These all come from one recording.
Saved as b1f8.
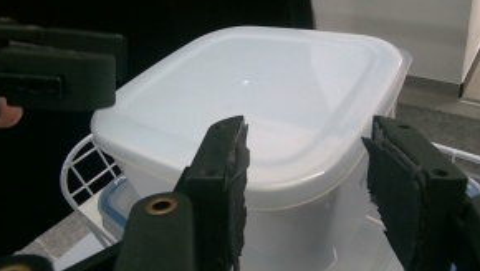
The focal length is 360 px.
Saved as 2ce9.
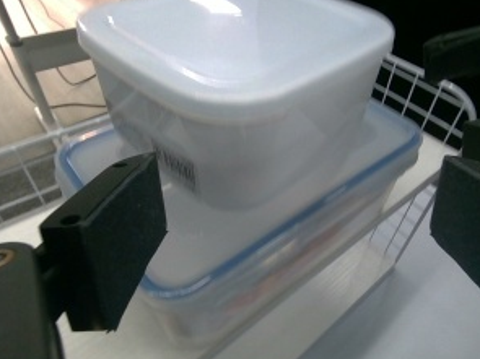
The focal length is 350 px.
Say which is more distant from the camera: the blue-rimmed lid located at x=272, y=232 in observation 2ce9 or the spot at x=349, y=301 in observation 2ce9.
the spot at x=349, y=301 in observation 2ce9
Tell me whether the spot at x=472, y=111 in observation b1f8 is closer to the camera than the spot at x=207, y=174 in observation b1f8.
no
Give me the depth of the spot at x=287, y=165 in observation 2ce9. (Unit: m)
0.174 meters
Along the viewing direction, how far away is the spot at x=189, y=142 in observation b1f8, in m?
0.179 meters
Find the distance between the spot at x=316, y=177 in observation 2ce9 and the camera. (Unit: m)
0.193 meters
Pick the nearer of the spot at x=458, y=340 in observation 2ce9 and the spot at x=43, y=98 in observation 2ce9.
the spot at x=458, y=340 in observation 2ce9
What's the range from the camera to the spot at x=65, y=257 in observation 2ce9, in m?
0.071 meters
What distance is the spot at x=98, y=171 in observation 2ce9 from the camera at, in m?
0.192 meters
